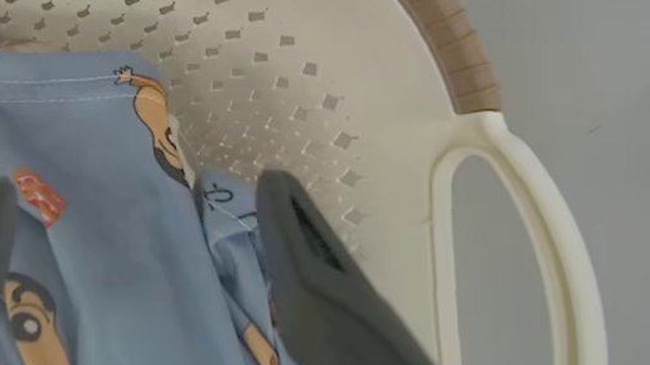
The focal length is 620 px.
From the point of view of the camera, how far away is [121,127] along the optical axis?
0.14 metres

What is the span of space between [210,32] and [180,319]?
0.08 m

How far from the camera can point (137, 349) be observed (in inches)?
5.33

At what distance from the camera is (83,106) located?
0.467 ft

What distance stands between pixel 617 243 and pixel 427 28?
312 mm

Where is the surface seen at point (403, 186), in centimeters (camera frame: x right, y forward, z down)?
(2.0, 17.6, 0.1)

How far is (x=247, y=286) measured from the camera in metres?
0.16

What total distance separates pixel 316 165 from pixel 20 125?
0.296 feet

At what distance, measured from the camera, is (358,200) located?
0.615 ft

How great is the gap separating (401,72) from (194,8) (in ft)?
0.19

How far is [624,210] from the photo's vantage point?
16.99 inches

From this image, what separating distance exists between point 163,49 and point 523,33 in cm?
26.9

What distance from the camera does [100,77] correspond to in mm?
146

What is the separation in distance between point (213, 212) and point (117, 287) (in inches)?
1.23

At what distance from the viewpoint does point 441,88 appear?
16.3cm

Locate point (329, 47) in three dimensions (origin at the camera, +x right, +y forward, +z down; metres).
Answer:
(0.002, 0.172, -0.037)

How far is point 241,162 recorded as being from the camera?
216 mm

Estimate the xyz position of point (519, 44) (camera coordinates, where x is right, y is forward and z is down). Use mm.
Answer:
(111, 394, -82)
